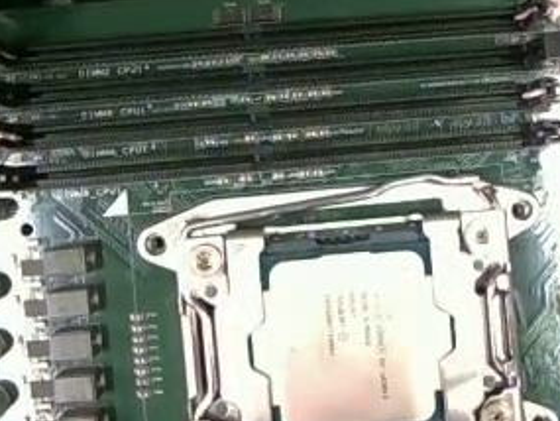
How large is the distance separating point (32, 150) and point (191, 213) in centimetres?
4.2

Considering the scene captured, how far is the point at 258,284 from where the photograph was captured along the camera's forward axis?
7.46 inches

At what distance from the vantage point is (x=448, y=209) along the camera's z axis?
0.192m

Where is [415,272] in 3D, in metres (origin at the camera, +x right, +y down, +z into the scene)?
(0.033, 0.015, 0.188)

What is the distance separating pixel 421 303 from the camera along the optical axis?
0.618ft

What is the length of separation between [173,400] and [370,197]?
0.229 feet

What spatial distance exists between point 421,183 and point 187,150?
0.059m

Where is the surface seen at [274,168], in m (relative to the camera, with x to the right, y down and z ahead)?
(-0.001, -0.011, 0.194)

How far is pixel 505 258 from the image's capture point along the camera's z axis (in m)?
0.190

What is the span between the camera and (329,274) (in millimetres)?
188

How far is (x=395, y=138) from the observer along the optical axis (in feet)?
0.633

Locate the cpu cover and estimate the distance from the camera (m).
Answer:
(224, 337), 0.191 m

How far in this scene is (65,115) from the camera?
195mm

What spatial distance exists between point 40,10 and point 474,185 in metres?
0.117

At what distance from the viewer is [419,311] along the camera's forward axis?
18.8 centimetres
